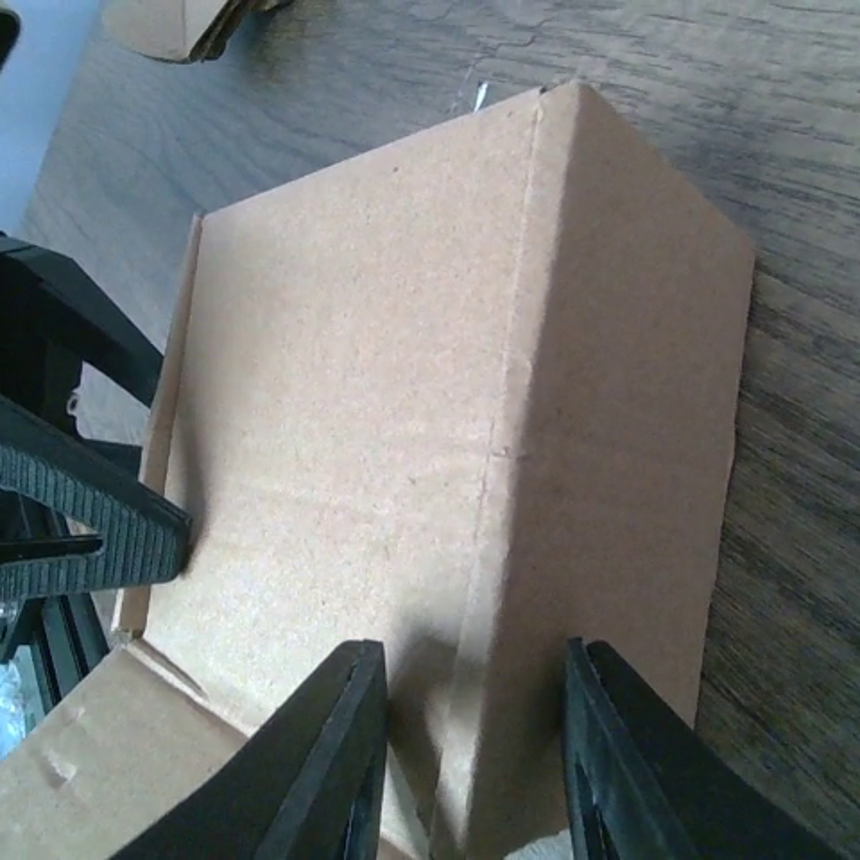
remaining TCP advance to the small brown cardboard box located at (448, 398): 0.6 inches
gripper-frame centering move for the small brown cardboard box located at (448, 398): left by 0.1 inches, up by 1.4 inches
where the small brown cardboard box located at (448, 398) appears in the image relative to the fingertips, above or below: above
